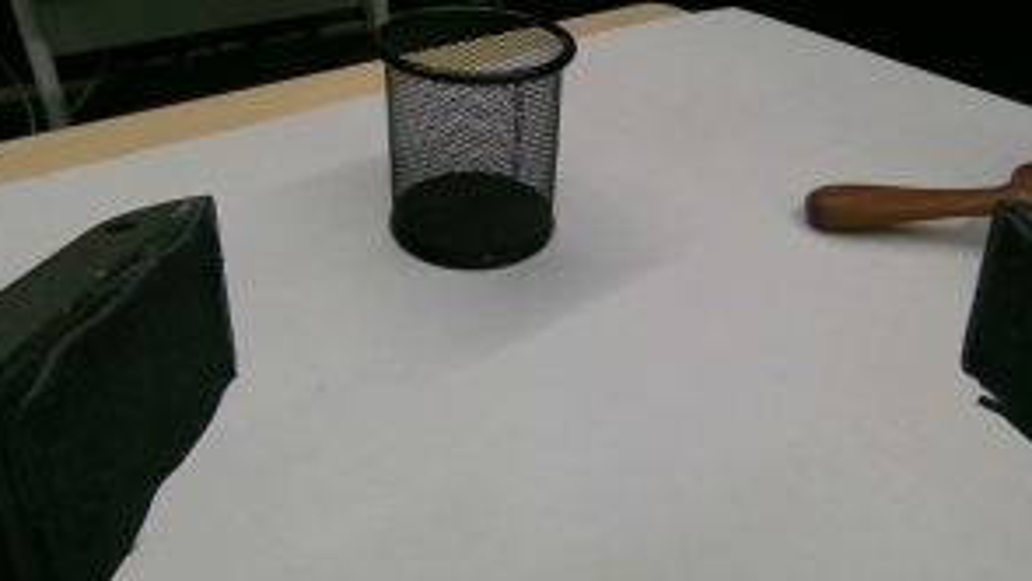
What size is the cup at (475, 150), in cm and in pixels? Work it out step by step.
Actual size ~ 12.6 cm
Edge pixels: (475, 8), (475, 267)
Apparent size = 267 - 8 = 259 px
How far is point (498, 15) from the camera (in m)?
0.370
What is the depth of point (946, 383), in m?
0.312
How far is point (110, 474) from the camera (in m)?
0.069
